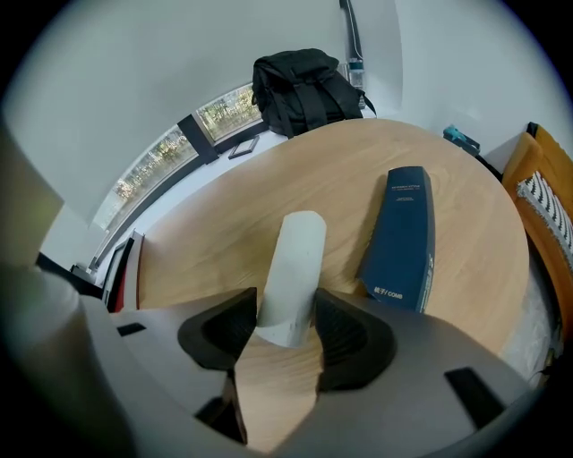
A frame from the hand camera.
[request] Could you estimate how far the spot at [183, 129] is from the camera? Report lengths in cm. Reply in plain English.
[reply] Maybe 39.5 cm.
[request] Seen from the camera, which is farther off, the spot at [320, 279] or the dark blue box near [404, 237]? Reply in plain English.
[reply] The more distant is the spot at [320, 279].
[request] Can you tell how far the white paper roll near [293, 267] is from the camera? Report lengths in cm. Reply in plain English.
[reply] About 9.9 cm from the camera.
[request] Is the spot at [382, 145] further away from the camera than the spot at [404, 194]?
[reply] Yes
[request] From the camera's viewpoint, is the spot at [183, 121] closer in than the spot at [166, 228]?
[reply] No
[request] Looking at this photo, what's the depth of the spot at [407, 284]? Report lengths in cm. Reply in plain English.
[reply] Estimated at 6.4 cm.
